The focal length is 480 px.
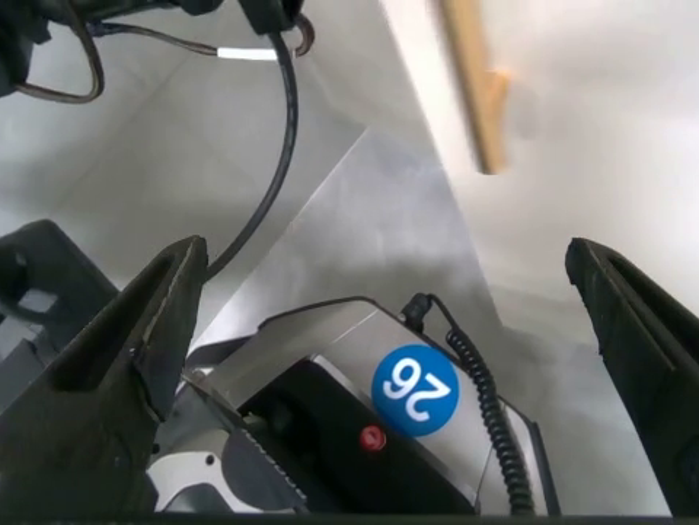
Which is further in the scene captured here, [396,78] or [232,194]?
[232,194]

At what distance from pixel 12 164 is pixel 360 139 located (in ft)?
1.872

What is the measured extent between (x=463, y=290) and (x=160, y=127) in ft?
1.694

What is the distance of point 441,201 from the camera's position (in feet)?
2.730

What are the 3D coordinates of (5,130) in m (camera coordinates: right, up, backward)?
(-0.387, 0.149, -0.535)

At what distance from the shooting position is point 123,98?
604 mm

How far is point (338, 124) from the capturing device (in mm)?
887

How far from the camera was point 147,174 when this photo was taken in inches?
26.77

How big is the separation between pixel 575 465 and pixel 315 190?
636 millimetres

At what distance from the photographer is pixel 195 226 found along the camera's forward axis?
2.584 ft

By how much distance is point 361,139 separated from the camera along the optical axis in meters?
0.925

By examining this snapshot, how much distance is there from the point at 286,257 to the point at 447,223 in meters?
0.317

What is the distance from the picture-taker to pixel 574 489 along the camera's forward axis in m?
0.630

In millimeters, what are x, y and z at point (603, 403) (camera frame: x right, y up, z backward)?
(349, -192, -646)

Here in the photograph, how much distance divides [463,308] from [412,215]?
0.193 meters

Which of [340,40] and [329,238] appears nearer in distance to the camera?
[340,40]

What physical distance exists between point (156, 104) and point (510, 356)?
61.7cm

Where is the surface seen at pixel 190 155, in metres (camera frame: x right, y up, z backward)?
(-0.238, 0.161, -0.712)

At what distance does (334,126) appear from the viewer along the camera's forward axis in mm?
881

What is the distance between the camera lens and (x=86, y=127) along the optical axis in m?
0.591
